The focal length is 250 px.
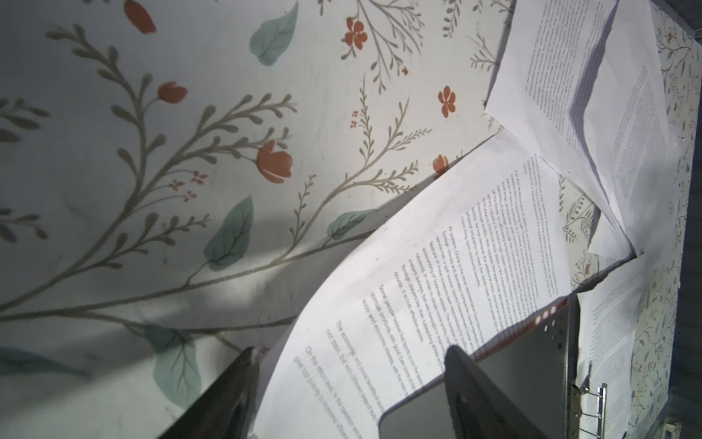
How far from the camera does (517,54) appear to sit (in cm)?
18.9

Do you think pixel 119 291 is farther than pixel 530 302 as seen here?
No

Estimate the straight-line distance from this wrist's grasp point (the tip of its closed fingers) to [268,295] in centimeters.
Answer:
4.7

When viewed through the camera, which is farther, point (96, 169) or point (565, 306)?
point (565, 306)

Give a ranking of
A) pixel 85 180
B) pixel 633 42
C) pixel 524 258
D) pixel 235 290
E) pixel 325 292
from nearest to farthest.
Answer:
1. pixel 85 180
2. pixel 235 290
3. pixel 325 292
4. pixel 524 258
5. pixel 633 42

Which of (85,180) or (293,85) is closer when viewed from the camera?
(85,180)

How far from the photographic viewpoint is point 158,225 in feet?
0.303

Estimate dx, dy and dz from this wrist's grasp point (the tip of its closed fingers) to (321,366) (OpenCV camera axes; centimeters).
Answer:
(-1.5, 2.2, 3.7)

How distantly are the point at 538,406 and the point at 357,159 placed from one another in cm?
29.6

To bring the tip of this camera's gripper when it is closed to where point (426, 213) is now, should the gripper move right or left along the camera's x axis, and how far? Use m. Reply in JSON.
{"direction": "right", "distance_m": 0.049}

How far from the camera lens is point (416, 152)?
149 mm

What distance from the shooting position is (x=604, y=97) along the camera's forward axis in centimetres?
27.0

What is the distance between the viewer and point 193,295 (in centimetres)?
10.0

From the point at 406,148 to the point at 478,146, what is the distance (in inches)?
2.67

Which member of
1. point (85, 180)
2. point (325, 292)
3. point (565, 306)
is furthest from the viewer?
point (565, 306)

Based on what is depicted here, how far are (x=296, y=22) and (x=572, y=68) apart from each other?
27.1cm

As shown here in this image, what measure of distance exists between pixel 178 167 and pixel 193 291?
1.81 inches

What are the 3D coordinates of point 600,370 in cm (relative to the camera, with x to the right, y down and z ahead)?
(33.5, 18.9, 33.1)

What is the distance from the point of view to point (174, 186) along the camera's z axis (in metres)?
0.094

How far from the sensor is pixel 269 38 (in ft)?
0.344

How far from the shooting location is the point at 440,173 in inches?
6.33

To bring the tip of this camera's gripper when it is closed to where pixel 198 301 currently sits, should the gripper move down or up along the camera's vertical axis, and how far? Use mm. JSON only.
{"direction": "up", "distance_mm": 20}

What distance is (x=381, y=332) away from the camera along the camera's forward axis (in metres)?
0.148

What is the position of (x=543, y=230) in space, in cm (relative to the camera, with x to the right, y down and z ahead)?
(18.1, 0.9, 23.2)

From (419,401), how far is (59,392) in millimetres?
177

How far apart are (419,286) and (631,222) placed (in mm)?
391

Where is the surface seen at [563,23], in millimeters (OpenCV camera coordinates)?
(187, -163, 218)
